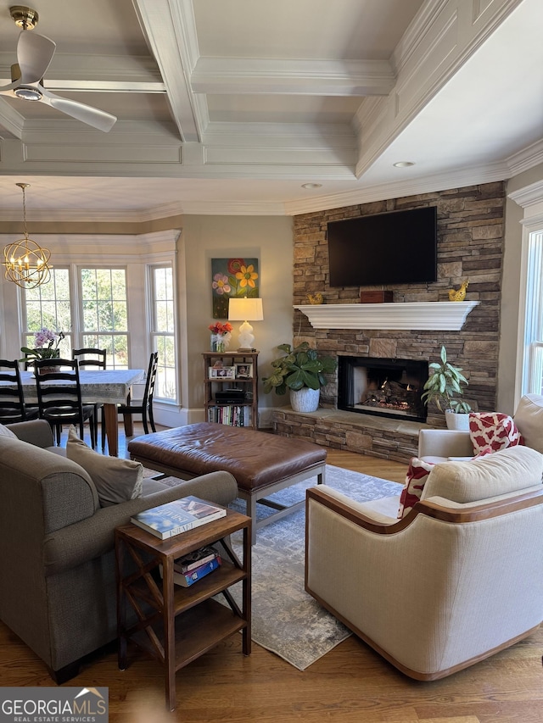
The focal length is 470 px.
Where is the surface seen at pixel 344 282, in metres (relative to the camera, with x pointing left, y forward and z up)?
(-0.79, 5.06, 0.85)

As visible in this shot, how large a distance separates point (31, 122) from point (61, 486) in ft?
12.0

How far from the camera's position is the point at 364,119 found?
388cm

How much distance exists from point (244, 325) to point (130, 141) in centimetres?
217

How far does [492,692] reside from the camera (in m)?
1.80

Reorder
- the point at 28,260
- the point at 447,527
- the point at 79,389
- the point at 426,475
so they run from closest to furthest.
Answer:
1. the point at 447,527
2. the point at 426,475
3. the point at 79,389
4. the point at 28,260

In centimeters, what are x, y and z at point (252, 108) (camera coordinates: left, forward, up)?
(16, 387, 208)

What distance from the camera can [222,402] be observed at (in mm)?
5258

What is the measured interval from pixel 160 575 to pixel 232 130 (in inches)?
145

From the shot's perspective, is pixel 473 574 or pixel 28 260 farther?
pixel 28 260

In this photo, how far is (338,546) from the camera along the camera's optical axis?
6.77ft

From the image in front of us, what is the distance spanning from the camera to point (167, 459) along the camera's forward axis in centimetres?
321

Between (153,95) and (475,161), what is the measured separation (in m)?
2.60

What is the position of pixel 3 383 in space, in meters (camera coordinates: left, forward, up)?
(2.68, 4.71, -0.22)

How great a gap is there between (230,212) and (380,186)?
1736 mm

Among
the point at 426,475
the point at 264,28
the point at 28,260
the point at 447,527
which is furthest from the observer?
the point at 28,260

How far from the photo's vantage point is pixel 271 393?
223 inches

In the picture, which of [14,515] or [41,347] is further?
[41,347]

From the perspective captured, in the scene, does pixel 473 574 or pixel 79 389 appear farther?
pixel 79 389

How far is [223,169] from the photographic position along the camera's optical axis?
4242 mm

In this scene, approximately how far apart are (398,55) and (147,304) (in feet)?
13.4

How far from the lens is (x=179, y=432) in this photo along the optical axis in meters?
3.66

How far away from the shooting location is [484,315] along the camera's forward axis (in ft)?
13.6
